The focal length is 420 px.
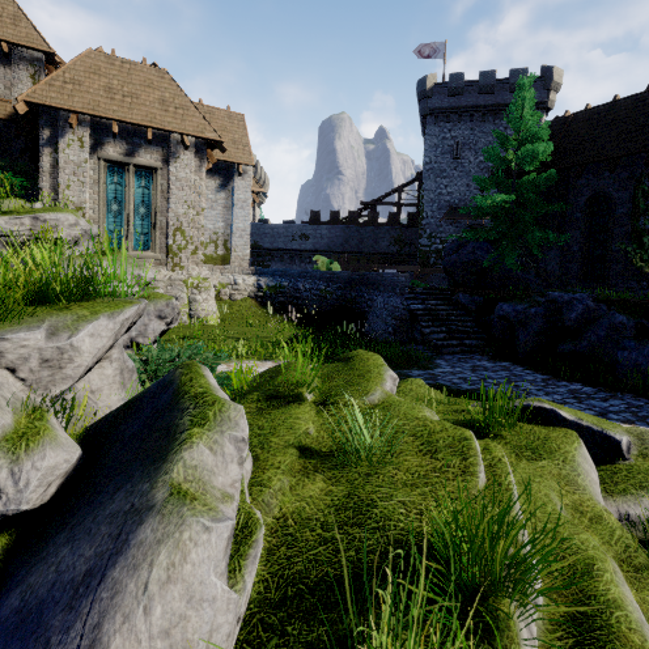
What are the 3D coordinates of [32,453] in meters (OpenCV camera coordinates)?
(-2.21, 0.96, 3.26)

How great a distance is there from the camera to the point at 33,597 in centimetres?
254

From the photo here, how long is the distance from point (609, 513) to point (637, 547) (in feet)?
1.84

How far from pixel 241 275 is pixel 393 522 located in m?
18.0

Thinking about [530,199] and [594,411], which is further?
[530,199]

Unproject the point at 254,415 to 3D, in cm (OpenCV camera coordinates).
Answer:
(-84, 108, 515)

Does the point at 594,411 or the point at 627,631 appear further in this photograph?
the point at 594,411

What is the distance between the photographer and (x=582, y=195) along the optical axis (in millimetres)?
18608

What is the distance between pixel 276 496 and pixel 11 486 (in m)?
1.98

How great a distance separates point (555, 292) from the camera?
12.6m

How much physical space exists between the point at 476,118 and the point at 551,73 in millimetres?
6382

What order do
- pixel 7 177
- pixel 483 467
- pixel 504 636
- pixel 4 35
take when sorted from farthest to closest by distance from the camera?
pixel 4 35, pixel 7 177, pixel 483 467, pixel 504 636

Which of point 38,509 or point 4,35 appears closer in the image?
point 38,509

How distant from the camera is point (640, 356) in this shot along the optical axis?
389 inches

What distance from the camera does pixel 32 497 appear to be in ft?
10.4

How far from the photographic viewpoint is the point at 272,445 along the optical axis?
4.37 meters

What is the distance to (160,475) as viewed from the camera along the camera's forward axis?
2.64 m

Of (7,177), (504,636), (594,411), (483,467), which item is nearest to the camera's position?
(504,636)

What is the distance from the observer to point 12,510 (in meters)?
3.09

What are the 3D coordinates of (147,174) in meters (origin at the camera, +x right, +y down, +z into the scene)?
(-7.25, -6.18, 16.94)

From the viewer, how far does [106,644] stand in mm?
1998

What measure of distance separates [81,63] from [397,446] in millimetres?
19383

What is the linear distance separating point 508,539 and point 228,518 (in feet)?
5.76
